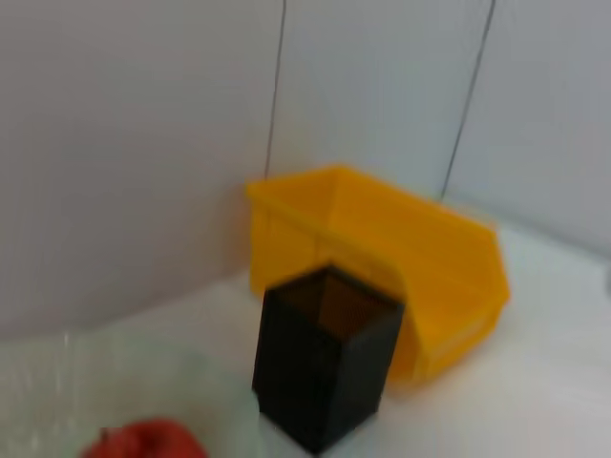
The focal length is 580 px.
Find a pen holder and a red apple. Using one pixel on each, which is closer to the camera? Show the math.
Pen holder: pixel (325, 366), depth ≈ 37.4 cm
Red apple: pixel (144, 444), depth ≈ 32.5 cm
Comparison: 32.5 < 37.4
Answer: red apple
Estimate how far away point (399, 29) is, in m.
0.675
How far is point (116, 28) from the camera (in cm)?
42.2
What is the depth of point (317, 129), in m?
0.633
